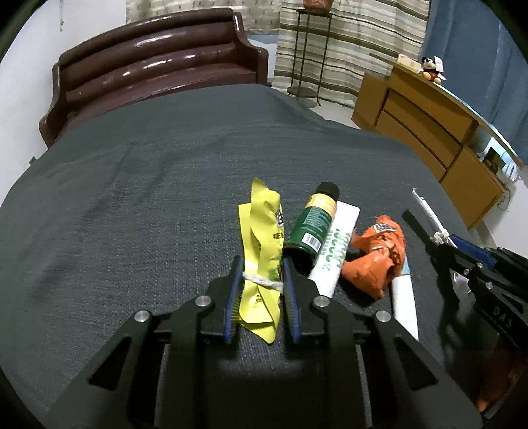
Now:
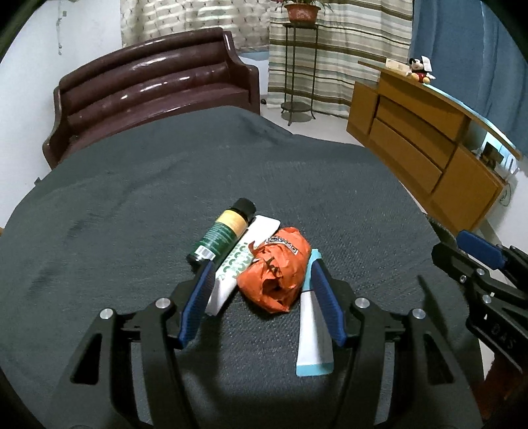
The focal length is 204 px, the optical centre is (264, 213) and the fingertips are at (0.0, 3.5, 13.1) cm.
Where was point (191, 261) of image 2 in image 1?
[290, 251]
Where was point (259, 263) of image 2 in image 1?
[384, 250]
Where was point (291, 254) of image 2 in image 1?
[402, 242]
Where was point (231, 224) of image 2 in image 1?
[329, 209]
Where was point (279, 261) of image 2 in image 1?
[398, 248]
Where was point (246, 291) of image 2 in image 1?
[364, 279]
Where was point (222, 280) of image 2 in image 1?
[328, 270]
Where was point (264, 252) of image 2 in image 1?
[385, 239]
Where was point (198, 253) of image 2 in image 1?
[306, 242]
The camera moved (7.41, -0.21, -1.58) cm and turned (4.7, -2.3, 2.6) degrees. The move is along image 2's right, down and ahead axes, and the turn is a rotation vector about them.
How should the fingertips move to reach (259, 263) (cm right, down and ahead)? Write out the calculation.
Same point in image 1: (384, 250)
Lens distortion: too large to triangulate
Depth ≈ 11.2 cm
Right of the camera = (x - centre x) * depth / focal length = (259 - 264) * 11.2 / 204 = -0.3 cm
Down from the camera = (y - centre y) * depth / focal length = (263 - 213) * 11.2 / 204 = 2.7 cm
Offset = (right, down, depth) - fingertips = (-0.3, 2.7, 11.2) - (0.0, 3.5, 13.1) = (-0.3, -0.8, -1.9) cm
Between the fingers? maybe
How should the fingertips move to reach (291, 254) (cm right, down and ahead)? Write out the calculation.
Same point in image 1: (402, 242)
Lens distortion: too large to triangulate
Depth ≈ 11.7 cm
Right of the camera = (x - centre x) * depth / focal length = (291 - 264) * 11.7 / 204 = 1.5 cm
Down from the camera = (y - centre y) * depth / focal length = (254 - 213) * 11.7 / 204 = 2.4 cm
Offset = (right, down, depth) - fingertips = (1.5, 2.4, 11.7) - (0.0, 3.5, 13.1) = (1.5, -1.1, -1.4) cm
Between the fingers? maybe
